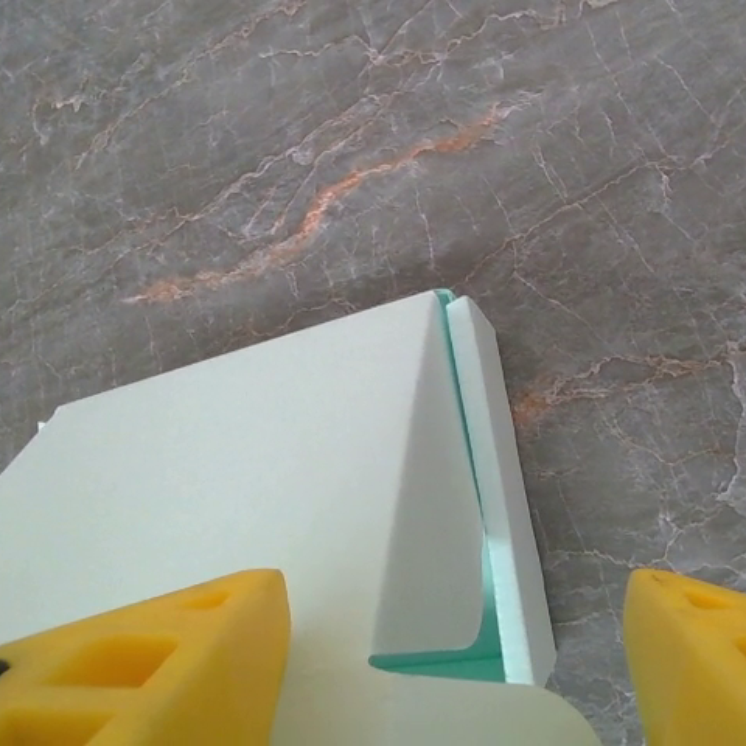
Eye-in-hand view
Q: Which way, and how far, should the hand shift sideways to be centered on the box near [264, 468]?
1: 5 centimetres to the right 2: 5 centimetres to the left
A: 2: 5 centimetres to the left
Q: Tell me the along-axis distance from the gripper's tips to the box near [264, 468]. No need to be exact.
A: 5 centimetres
